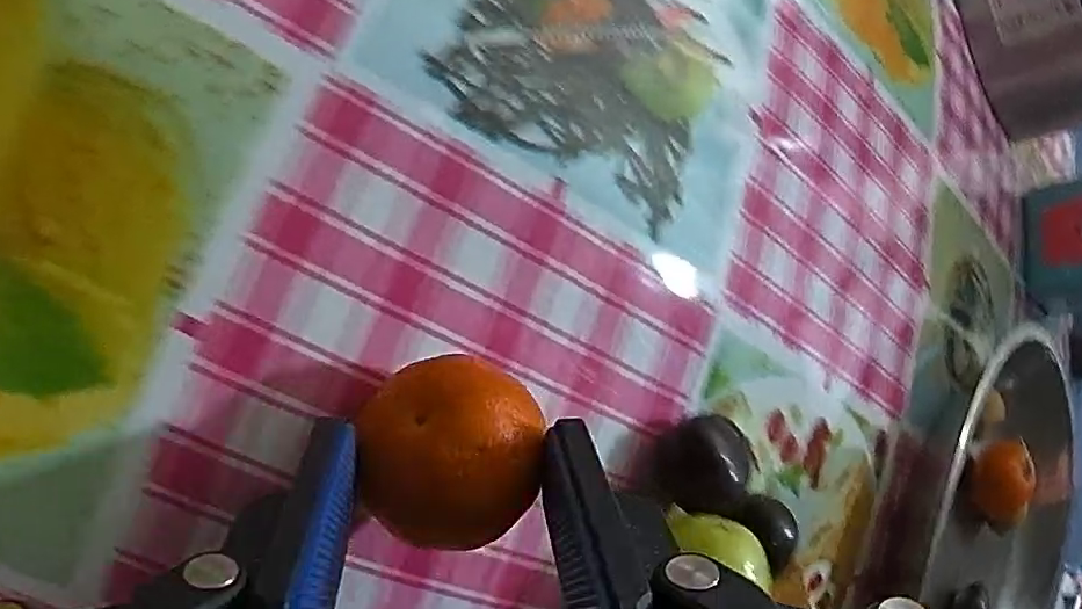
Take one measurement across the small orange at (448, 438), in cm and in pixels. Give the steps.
Physical span ≈ 3.4 cm
Endpoints: (437, 546), (457, 354)
Apparent span = √((457 − 437)² + (546 − 354)²) = 193 px
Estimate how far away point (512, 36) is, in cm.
16.7
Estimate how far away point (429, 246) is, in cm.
15.1
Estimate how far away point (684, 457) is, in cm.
16.0
